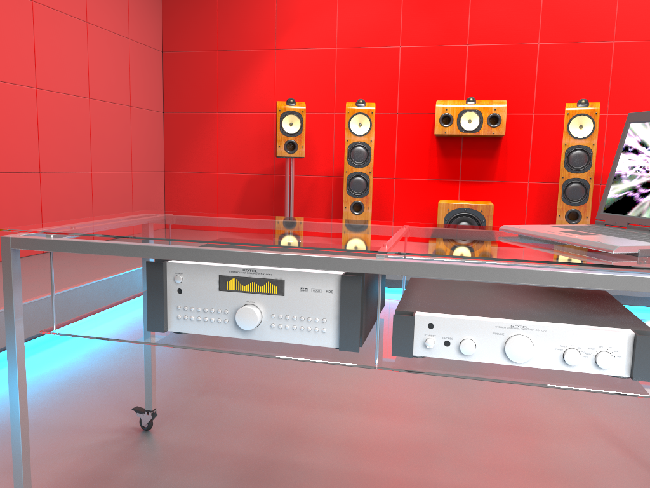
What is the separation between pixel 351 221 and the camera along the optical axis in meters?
1.48

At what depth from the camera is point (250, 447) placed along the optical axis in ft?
5.49

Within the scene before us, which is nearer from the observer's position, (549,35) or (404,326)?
(404,326)

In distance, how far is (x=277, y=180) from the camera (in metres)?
4.66

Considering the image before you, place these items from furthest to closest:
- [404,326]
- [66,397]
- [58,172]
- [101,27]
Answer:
[101,27] > [58,172] > [66,397] > [404,326]

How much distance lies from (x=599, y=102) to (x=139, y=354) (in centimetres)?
316

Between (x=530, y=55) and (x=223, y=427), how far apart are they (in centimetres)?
352

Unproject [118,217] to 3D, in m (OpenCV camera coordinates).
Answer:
(-0.52, -0.07, 1.43)

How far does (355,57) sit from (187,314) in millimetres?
3669

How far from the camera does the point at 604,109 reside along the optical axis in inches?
159

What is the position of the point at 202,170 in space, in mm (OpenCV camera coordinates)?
(-1042, -625, 4802)

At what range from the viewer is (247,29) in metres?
4.56

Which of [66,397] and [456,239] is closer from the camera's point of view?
[456,239]

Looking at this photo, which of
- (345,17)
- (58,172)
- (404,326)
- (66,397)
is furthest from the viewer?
(345,17)

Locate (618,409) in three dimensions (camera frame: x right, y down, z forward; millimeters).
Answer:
(1047, 590, 2008)

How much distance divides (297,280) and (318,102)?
3.64 m

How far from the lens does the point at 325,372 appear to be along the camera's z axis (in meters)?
2.29

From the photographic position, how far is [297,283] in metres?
1.06

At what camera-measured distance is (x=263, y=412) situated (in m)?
1.91

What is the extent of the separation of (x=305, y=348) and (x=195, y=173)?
13.0 ft

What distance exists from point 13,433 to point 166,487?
42cm

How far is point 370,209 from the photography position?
3.97m
